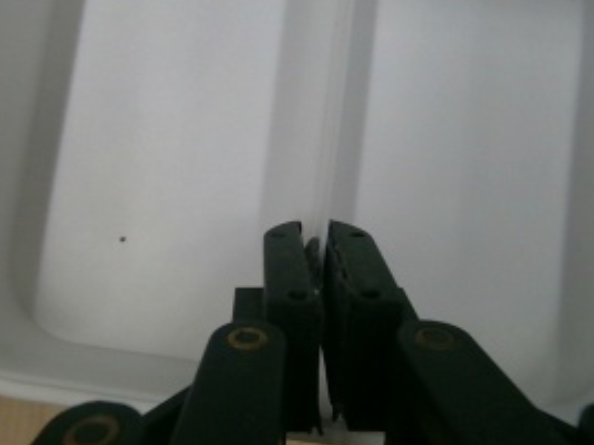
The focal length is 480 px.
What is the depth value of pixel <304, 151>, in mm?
207 millimeters
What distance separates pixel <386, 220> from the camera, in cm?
21.0 centimeters
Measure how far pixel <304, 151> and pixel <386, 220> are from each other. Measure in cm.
4.6 centimeters
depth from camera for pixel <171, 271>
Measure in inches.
7.9 inches
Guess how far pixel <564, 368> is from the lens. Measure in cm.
20.7 centimeters
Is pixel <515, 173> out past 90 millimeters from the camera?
Yep
